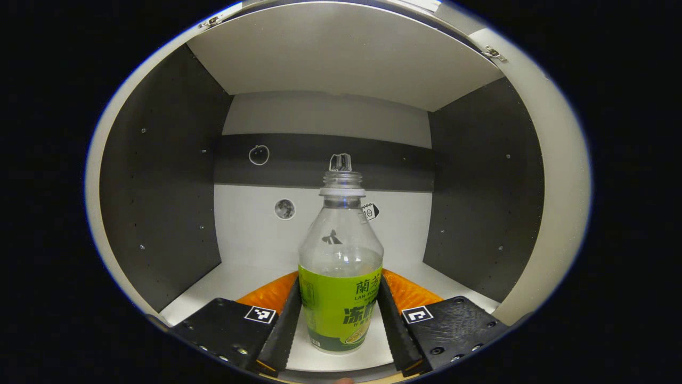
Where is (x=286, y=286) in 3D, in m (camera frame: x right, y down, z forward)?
(-0.044, 0.078, 0.108)

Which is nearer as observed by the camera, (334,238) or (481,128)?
(334,238)

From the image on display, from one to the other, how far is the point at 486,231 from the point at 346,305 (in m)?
0.250

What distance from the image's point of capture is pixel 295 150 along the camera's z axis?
0.291 meters

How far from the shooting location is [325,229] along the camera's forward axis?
4.16 inches

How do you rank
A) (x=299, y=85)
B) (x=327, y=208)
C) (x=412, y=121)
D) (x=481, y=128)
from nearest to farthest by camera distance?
(x=327, y=208), (x=481, y=128), (x=299, y=85), (x=412, y=121)

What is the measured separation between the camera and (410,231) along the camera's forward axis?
1.172 ft

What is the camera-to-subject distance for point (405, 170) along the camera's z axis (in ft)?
1.111

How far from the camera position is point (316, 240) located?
0.342ft

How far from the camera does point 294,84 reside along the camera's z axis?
25.2cm

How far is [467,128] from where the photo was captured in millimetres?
233

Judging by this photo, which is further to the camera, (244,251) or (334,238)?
(244,251)

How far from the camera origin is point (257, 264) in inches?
11.66

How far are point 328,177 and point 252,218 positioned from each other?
0.246m

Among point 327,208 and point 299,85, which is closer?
point 327,208

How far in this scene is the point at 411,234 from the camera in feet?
1.176

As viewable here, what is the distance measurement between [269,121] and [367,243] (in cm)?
30.0

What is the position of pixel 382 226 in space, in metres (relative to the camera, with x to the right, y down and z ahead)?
(0.077, 0.073, 0.341)

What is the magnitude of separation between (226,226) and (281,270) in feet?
0.489

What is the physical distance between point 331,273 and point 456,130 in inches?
13.57

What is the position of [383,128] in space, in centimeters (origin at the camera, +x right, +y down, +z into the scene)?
(8.0, -15.5, 32.2)

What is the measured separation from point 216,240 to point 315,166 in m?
0.268

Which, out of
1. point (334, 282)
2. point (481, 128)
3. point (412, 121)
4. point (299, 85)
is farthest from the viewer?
point (412, 121)
